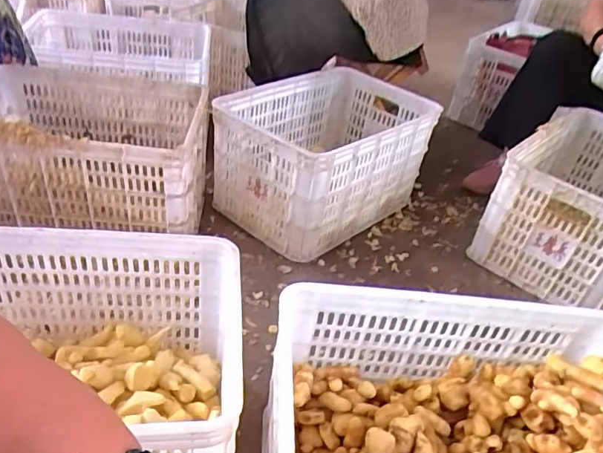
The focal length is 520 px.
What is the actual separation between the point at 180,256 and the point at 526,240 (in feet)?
2.747

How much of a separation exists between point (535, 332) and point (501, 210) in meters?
0.513

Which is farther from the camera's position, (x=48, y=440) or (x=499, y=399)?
(x=499, y=399)

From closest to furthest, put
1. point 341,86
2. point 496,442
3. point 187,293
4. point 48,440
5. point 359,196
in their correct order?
point 48,440 → point 496,442 → point 187,293 → point 359,196 → point 341,86

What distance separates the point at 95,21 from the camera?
1.455 m

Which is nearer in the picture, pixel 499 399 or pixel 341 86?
pixel 499 399

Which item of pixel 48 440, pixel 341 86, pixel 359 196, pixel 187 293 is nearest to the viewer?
pixel 48 440

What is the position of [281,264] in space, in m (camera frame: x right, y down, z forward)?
(-0.048, 0.091, 1.217)

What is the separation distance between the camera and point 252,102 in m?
1.311

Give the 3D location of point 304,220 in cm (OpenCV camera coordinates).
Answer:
(0.6, -1.1, 117.6)

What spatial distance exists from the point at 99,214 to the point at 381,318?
0.655 m

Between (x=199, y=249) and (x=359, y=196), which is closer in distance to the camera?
(x=199, y=249)

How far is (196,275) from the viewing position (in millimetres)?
837

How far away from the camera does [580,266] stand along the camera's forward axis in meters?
1.185

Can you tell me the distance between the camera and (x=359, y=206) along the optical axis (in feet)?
4.324

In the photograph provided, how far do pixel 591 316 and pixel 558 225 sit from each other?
1.401ft

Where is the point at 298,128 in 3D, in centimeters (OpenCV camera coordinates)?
(-1.3, -28.2, 155.1)

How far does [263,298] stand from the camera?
1.107 metres

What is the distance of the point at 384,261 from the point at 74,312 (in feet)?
2.352

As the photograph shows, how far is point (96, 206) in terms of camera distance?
1.077 metres

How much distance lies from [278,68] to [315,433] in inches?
51.62

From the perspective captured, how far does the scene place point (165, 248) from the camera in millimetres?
792

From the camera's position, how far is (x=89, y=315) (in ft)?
2.833
